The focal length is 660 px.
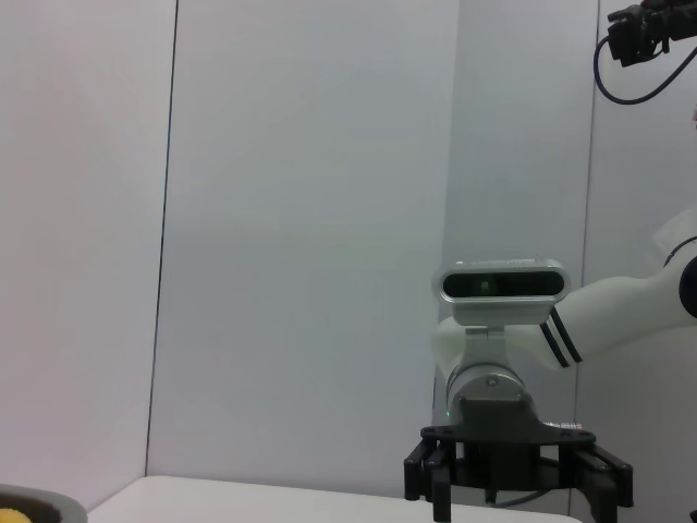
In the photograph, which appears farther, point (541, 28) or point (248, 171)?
point (541, 28)

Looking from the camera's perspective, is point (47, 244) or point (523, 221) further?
point (523, 221)

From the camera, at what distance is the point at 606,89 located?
1388mm

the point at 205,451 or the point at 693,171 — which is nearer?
the point at 205,451

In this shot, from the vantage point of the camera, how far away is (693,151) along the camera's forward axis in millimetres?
1390

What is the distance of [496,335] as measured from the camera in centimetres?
51.1

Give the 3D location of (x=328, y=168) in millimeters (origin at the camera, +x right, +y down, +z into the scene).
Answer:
(-18, -132, 907)

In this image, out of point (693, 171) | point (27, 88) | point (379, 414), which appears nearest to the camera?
point (27, 88)

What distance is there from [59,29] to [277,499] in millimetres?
599

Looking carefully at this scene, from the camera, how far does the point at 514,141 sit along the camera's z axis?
55.37 inches

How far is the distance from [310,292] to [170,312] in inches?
7.75

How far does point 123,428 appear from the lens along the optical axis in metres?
0.851

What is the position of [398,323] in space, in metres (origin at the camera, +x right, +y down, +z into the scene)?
(0.077, 0.080, 0.902)

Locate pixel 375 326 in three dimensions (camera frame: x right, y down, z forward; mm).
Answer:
(46, 84, 904)

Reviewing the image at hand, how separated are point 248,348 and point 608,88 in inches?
38.19

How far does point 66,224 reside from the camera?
700 millimetres

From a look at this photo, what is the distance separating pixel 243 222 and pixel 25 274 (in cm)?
33.2

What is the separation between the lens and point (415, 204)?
89.9 centimetres

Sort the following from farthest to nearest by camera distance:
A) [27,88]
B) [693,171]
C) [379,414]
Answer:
1. [693,171]
2. [379,414]
3. [27,88]

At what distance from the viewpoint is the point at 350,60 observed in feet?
2.972

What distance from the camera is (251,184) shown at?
36.01 inches

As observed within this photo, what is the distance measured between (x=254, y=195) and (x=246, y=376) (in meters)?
0.250

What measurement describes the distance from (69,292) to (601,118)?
113.3 cm
